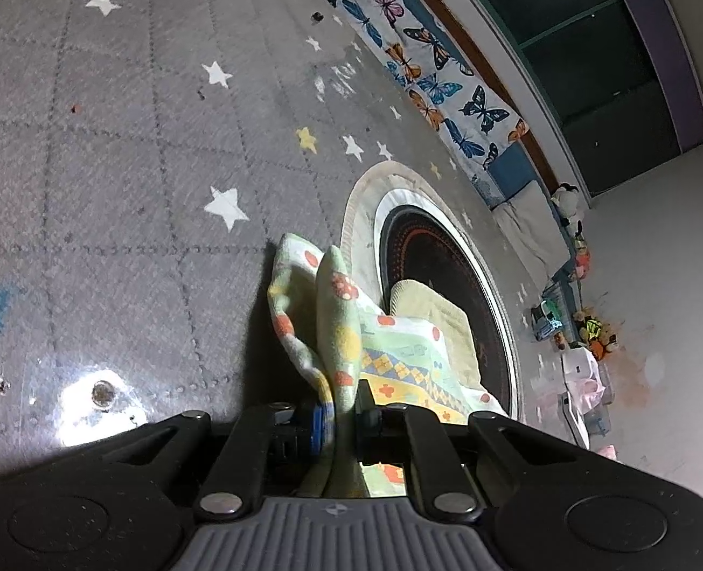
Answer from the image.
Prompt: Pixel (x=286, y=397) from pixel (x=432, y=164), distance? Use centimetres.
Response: 38.6 cm

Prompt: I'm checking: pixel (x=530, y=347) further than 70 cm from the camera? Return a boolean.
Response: false

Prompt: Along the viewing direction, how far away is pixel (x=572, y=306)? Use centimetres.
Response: The camera is 223.6 cm from pixel (x=572, y=306).

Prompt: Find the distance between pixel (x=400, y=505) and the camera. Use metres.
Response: 0.062 m, roughly.

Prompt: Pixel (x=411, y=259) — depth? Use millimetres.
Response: Somewhere near 326 mm.

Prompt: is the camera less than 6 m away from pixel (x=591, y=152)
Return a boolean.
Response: true

